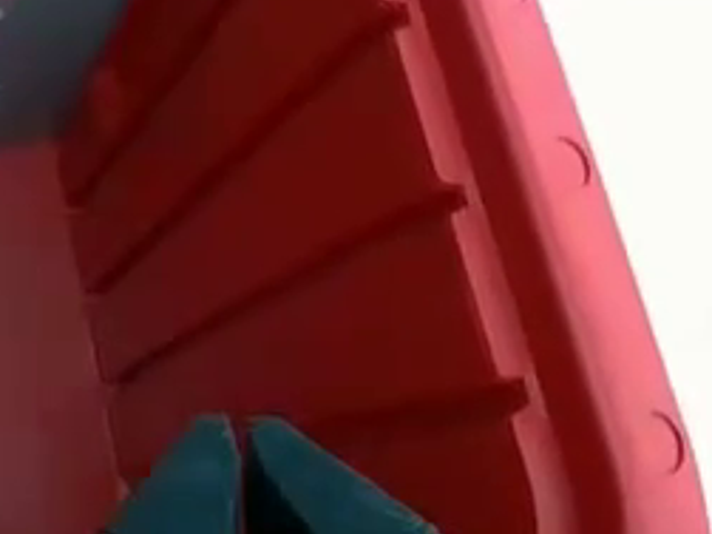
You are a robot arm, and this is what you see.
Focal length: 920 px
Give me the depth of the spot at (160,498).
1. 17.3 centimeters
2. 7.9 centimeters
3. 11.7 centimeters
2.
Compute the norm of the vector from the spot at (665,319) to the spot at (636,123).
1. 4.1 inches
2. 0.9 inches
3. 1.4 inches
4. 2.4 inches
1.
